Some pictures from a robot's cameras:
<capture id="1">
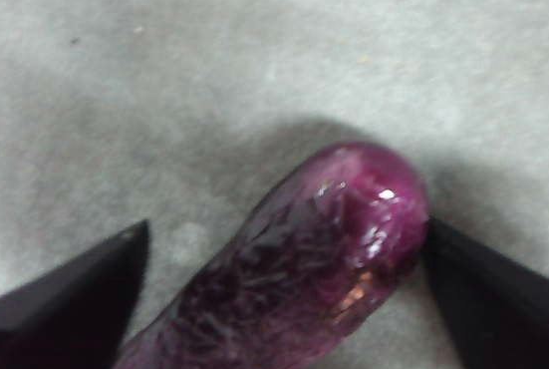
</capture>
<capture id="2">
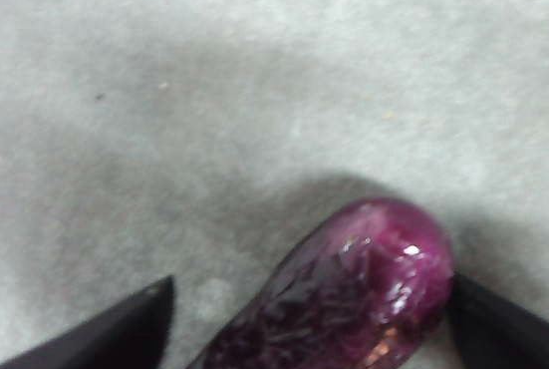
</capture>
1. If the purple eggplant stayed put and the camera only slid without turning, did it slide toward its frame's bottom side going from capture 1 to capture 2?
No
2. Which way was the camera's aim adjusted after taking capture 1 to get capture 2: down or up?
Up
